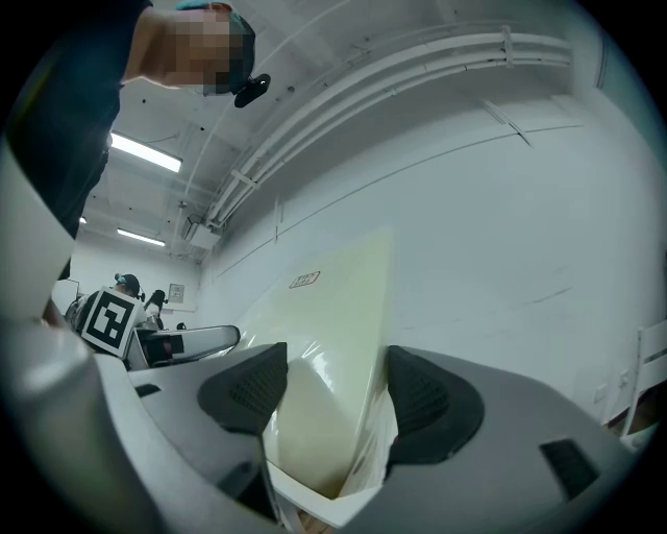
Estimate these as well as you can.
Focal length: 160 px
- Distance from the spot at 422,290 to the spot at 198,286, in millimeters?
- I get 5755 millimeters.
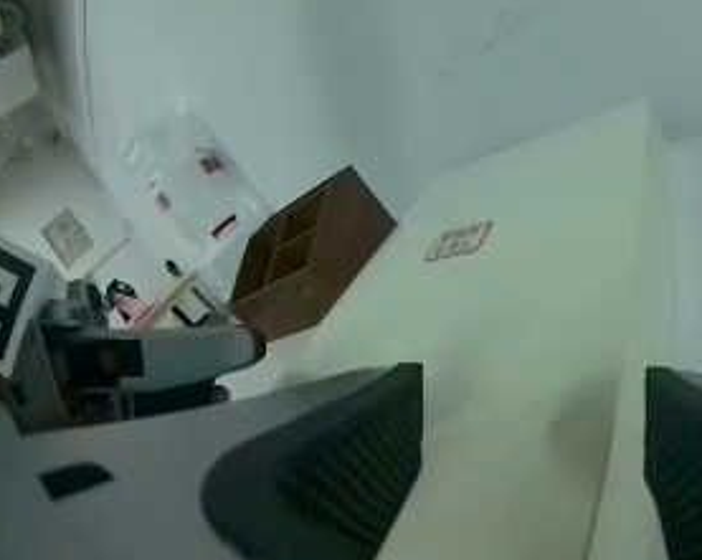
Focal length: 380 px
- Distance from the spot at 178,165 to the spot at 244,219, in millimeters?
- I get 294 millimeters.
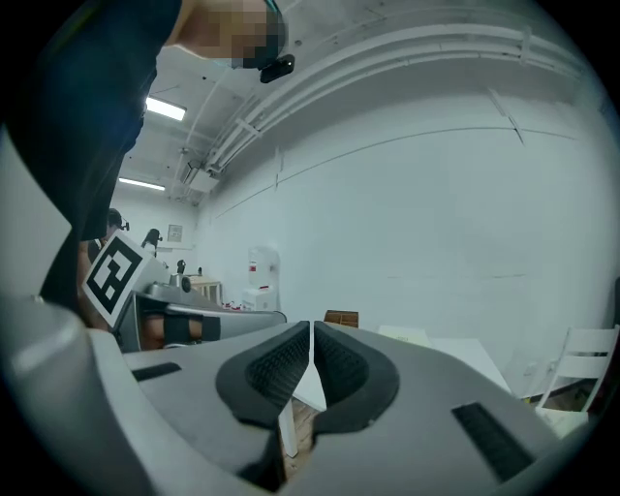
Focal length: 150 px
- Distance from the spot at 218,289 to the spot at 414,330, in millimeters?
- I get 3092 millimeters.
